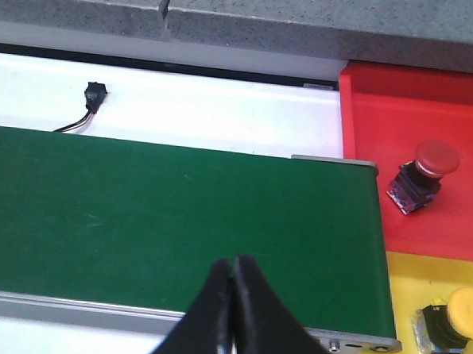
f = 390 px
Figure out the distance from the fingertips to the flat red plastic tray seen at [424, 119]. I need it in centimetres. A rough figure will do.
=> about 43 centimetres
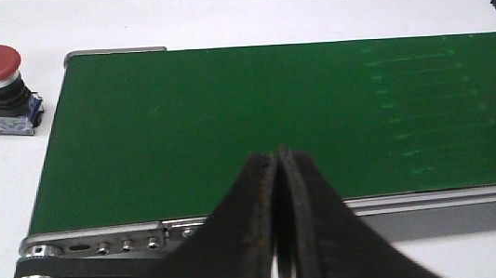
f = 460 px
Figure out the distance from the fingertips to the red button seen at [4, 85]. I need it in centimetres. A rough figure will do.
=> about 32 centimetres
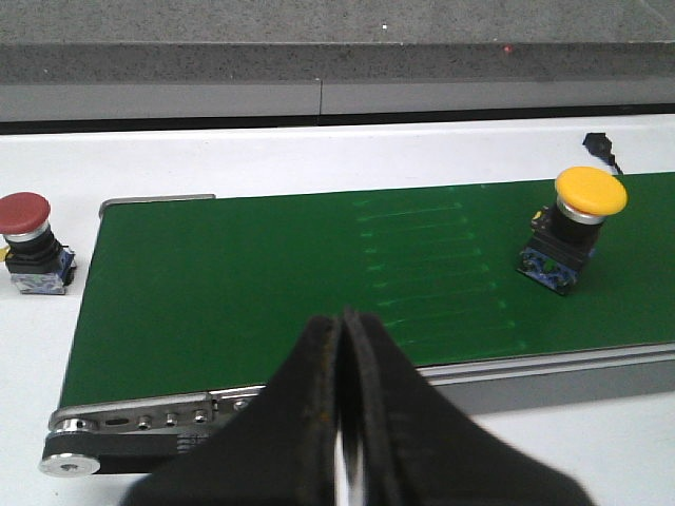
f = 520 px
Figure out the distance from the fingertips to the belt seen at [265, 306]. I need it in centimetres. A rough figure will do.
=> about 21 centimetres
